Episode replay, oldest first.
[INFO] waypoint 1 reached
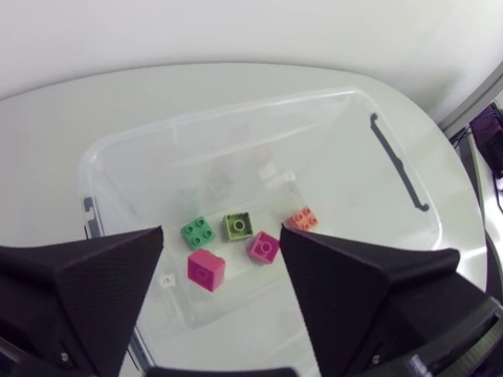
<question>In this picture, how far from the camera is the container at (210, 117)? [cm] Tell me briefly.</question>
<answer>The container at (210, 117) sits 16.1 cm from the camera.</answer>
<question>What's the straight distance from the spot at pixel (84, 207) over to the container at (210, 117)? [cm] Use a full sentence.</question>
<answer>The Euclidean distance from the spot at pixel (84, 207) to the container at (210, 117) measures 10.5 cm.</answer>
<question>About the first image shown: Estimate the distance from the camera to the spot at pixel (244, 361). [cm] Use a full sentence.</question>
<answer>Looking through the camera, the spot at pixel (244, 361) is about 24.9 cm away.</answer>
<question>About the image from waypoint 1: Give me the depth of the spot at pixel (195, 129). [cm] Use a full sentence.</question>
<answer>The z-distance from the camera to the spot at pixel (195, 129) is 16.2 cm.</answer>
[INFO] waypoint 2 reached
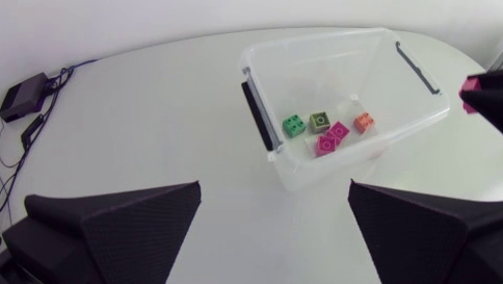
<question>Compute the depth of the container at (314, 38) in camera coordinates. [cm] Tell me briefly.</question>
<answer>The camera depth at the container at (314, 38) is 31.9 cm.</answer>
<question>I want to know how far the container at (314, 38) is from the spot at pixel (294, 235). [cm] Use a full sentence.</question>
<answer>Going straight from the container at (314, 38) to the spot at pixel (294, 235) covers 31.0 cm.</answer>
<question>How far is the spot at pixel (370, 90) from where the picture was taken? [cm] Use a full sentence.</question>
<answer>The spot at pixel (370, 90) is at a depth of 43.4 cm.</answer>
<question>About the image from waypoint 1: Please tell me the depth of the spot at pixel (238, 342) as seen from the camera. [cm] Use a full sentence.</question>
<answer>The spot at pixel (238, 342) is at a depth of 25.7 cm.</answer>
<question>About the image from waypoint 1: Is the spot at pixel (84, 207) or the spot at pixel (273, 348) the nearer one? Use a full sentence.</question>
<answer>Looking at the spot at pixel (84, 207) and the spot at pixel (273, 348), the camera sits closer to the spot at pixel (84, 207).</answer>
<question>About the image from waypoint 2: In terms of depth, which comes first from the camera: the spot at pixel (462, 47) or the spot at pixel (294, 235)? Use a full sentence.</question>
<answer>In the comparison between the spot at pixel (462, 47) and the spot at pixel (294, 235), the closer to the camera is the spot at pixel (294, 235).</answer>
